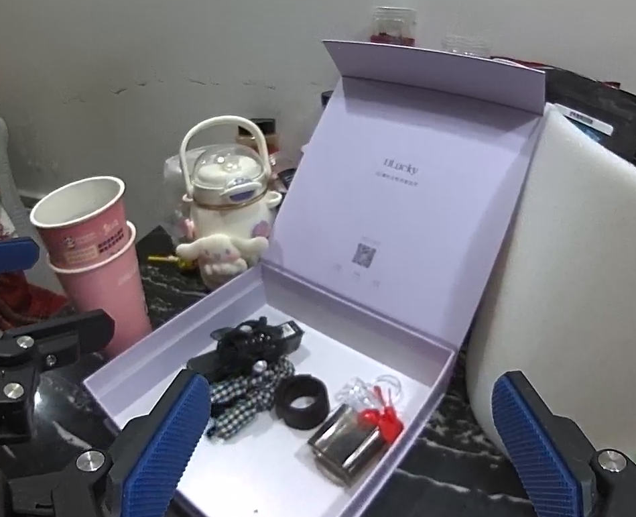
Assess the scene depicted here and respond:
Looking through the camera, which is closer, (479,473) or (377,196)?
(479,473)

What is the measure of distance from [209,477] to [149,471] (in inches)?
9.75

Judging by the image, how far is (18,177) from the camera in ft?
3.31

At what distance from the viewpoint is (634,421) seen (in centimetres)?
18.9

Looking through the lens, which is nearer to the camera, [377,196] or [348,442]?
[348,442]

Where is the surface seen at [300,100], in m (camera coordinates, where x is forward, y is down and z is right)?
(0.598, -0.239, -0.029)

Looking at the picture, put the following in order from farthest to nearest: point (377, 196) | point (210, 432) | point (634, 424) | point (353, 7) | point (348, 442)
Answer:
1. point (353, 7)
2. point (377, 196)
3. point (210, 432)
4. point (348, 442)
5. point (634, 424)

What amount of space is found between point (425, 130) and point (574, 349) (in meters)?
0.24

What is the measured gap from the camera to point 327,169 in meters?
0.41

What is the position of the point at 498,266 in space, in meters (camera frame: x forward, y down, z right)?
(0.322, 0.007, 0.151)

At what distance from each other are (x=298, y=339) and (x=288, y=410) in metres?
0.08

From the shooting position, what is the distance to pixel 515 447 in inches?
3.65

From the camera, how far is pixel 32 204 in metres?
1.01

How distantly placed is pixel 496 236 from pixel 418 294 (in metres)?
0.08

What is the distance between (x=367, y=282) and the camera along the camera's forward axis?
36.9 centimetres

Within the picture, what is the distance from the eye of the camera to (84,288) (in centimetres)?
30.5

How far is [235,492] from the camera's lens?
27.5 centimetres

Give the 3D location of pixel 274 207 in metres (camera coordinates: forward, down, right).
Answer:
(0.442, -0.055, -0.047)

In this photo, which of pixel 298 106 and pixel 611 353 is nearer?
pixel 611 353

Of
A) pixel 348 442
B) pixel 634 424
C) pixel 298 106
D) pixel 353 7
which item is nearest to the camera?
pixel 634 424

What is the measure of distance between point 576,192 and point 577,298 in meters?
0.07

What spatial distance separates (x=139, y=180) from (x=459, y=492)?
80.5 centimetres

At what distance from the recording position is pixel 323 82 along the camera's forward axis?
1.865 ft
